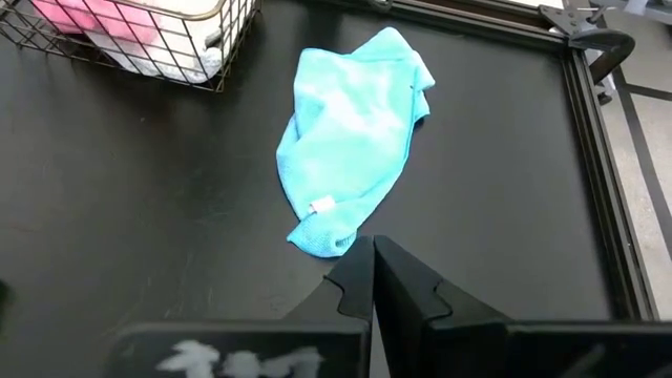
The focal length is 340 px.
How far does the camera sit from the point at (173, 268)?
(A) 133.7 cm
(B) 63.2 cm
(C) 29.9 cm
C
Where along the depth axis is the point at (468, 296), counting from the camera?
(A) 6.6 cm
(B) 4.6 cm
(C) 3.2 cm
A
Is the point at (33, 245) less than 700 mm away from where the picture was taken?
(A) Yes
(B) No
A
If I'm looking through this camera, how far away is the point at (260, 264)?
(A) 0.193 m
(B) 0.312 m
B
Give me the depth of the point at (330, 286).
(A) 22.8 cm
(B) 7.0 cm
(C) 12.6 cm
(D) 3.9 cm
B
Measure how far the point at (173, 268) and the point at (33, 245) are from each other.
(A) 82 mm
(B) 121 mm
B
